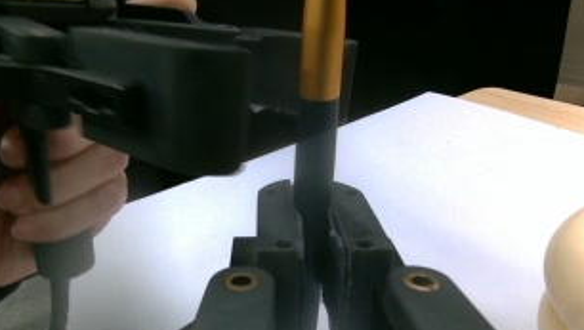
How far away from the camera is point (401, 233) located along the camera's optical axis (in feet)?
1.110

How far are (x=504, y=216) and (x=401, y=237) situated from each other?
3.22 inches

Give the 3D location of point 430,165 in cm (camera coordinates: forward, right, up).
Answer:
(42.5, 13.9, -0.1)

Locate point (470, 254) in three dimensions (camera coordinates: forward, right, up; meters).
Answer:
(0.302, 0.128, -0.065)

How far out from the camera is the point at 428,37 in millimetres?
995

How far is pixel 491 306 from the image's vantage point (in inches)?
10.20

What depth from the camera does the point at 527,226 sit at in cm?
31.7

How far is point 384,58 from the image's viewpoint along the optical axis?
37.48 inches

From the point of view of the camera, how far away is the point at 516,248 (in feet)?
0.979

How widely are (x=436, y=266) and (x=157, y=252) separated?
0.245 m

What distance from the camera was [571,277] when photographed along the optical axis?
154 mm

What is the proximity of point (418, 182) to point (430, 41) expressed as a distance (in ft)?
2.296

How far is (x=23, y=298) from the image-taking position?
148.2 centimetres

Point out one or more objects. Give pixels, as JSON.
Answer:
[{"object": "upright brush handle", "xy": [321, 39]}]

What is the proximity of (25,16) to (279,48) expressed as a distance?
0.076 m

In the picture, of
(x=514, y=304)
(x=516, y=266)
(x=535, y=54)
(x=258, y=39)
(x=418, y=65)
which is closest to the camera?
(x=258, y=39)

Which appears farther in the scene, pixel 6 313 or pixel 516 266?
pixel 6 313

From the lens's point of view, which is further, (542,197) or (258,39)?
(542,197)
